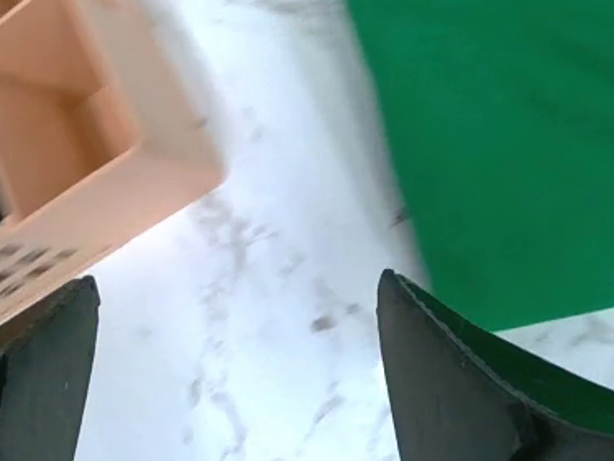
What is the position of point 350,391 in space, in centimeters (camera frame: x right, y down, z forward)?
(1.9, 7.2, 29.5)

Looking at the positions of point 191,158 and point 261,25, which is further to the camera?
point 261,25

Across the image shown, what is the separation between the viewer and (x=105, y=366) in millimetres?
326

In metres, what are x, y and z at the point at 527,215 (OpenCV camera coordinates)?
(0.086, -0.006, 0.261)

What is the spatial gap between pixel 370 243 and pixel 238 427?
10.7cm

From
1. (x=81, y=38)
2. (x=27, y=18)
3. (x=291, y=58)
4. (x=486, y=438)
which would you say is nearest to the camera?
(x=486, y=438)

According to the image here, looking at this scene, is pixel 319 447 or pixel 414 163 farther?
pixel 319 447

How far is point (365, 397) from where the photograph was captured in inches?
11.54

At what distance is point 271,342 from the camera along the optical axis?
1.002 ft

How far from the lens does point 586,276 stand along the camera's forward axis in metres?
0.257

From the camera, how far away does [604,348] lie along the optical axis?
10.67 inches

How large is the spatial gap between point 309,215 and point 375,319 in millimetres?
56

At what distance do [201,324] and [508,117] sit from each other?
0.553 ft

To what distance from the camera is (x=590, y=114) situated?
26.9 centimetres

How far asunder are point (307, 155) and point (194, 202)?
62 mm

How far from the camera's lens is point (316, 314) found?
0.988ft

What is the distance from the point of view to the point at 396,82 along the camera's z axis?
26.8 cm

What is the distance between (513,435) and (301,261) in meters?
0.228

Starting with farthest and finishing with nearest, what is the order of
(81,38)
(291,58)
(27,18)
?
(291,58) → (81,38) → (27,18)

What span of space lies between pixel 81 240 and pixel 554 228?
204 mm

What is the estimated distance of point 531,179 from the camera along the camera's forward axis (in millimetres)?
262

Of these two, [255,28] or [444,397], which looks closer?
[444,397]

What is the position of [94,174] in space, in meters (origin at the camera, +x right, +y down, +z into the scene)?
(-0.080, -0.021, 0.234)
